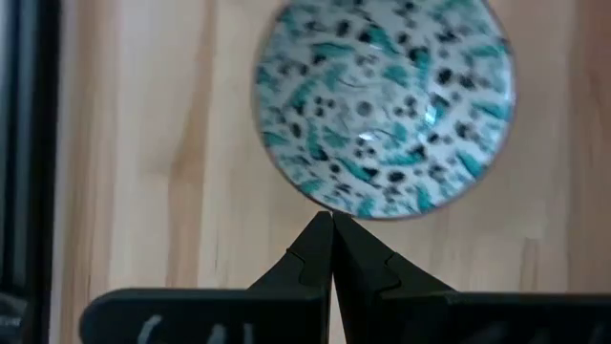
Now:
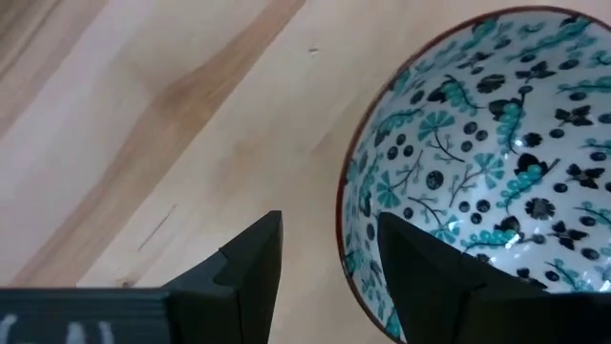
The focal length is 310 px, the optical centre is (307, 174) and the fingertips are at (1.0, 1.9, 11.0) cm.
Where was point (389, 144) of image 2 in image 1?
[312, 109]
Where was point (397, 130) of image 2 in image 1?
[310, 96]
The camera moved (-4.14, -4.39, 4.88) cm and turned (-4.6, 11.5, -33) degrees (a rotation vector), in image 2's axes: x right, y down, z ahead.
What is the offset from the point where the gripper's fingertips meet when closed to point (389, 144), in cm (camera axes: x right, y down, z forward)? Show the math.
Match in image 1: (312, 109)
Lens distortion: small
With the camera's turn undone = (312, 109) rotated by (4.6, -11.5, 33) degrees = (295, 79)
Parallax in x = 295 - 389 = -94 px
Pixels from centre = 295 - 307 = -12 px
Depth = (focal length · move right - pixels from centre · move ahead) / parallax = (310 · (-4.14) - (-12) · 4.88) / (-94) = (-1283.4 - (-58.56)) / (-94) = -1224.84 / (-94) = 13.0 cm
Right of the camera = (x - centre x) · depth / focal length = (389 - 307) · 13.0 / 310 = 3.4 cm
Down from the camera = (y - centre y) · depth / focal length = (144 - 174) · 13.0 / 310 = -1.3 cm
From the fingertips = (right, down, depth) - fingertips = (3.4, -1.3, 13.0) - (1.0, 1.9, 11.0) = (2.4, -3.2, 2.0) cm
Would closing now pinch that exact spot? no
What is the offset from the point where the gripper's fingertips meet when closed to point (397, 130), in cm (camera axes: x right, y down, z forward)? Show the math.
Match in image 1: (310, 96)
Lens distortion: small
With the camera's turn undone = (310, 96) rotated by (4.6, -11.5, 33) degrees = (301, 67)
Parallax in x = 301 - 397 = -96 px
Pixels from centre = 301 - 307 = -6 px
Depth = (focal length · move right - pixels from centre · move ahead) / parallax = (310 · (-4.14) - (-6) · 4.88) / (-96) = (-1283.4 - (-29.28)) / (-96) = -1254.12 / (-96) = 13.1 cm
Right of the camera = (x - centre x) · depth / focal length = (397 - 307) · 13.1 / 310 = 3.8 cm
Down from the camera = (y - centre y) · depth / focal length = (130 - 174) · 13.1 / 310 = -1.9 cm
From the fingertips = (right, down, depth) - fingertips = (3.8, -1.9, 13.1) - (1.0, 1.9, 11.0) = (2.8, -3.8, 2.1) cm
Would closing now pinch that exact spot? no
